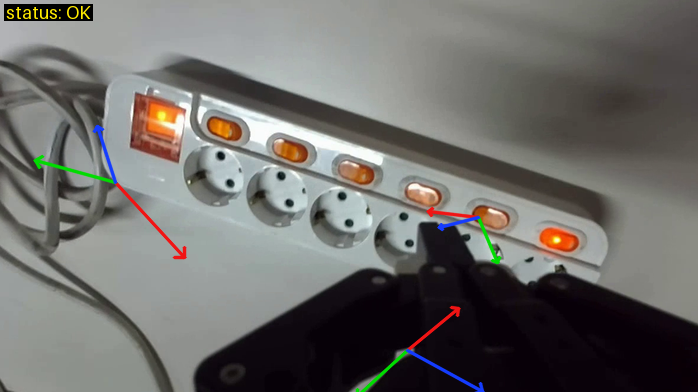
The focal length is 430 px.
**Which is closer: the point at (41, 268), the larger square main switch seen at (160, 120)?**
the larger square main switch seen at (160, 120)

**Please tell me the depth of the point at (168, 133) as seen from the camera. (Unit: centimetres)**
roughly 27.1 cm

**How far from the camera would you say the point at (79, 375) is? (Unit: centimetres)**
roughly 40.7 cm

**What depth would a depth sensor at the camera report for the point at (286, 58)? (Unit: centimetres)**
roughly 28.2 cm

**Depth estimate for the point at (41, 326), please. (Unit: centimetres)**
roughly 39.3 cm

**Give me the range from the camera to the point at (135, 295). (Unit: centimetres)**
roughly 36.6 cm

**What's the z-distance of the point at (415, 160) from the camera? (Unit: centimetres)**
roughly 26.2 cm

